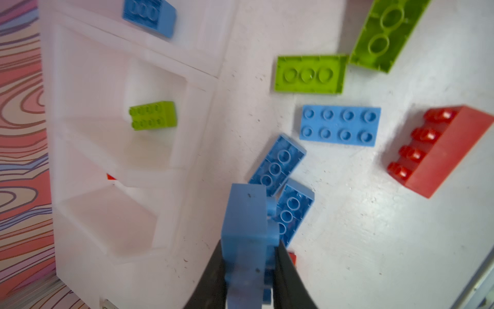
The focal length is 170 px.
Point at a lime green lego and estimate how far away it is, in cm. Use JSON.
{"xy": [393, 17], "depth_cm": 12.4}
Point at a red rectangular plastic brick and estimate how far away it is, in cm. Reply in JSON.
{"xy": [453, 128], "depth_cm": 12.1}
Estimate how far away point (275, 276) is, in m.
0.075
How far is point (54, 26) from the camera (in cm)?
18.7
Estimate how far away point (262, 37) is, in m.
0.187
